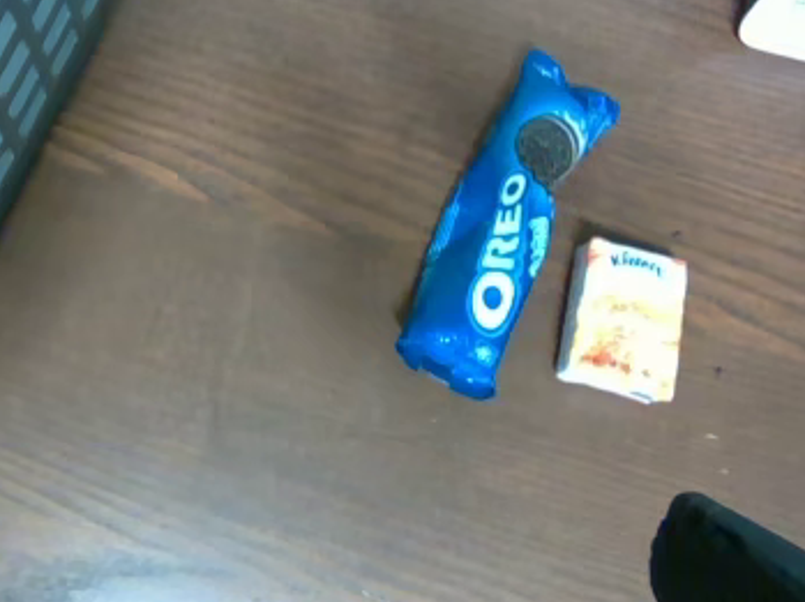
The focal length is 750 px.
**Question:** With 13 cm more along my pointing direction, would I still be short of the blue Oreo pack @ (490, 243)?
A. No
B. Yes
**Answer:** B. Yes

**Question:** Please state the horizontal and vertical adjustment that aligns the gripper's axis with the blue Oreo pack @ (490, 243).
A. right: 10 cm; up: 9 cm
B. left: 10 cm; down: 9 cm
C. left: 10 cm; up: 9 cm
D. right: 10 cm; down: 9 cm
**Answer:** D. right: 10 cm; down: 9 cm

